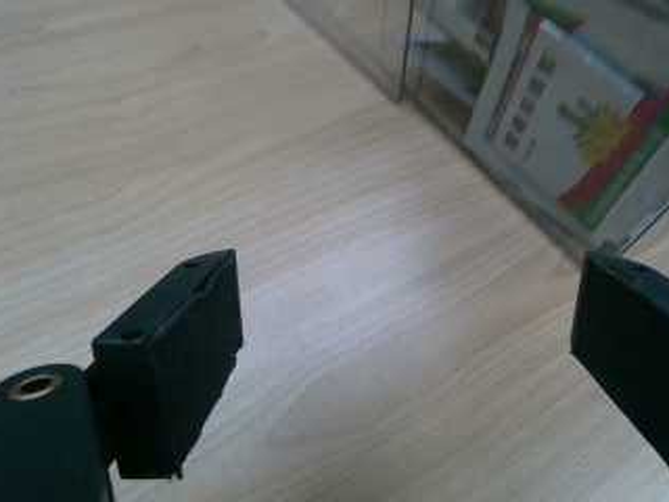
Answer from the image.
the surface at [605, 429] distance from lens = 14.3 cm
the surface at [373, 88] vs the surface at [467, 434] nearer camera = the surface at [467, 434]
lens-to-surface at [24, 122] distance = 22.8 cm
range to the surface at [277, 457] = 14.0 cm
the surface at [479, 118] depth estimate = 19.9 cm
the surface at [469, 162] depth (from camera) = 21.6 cm
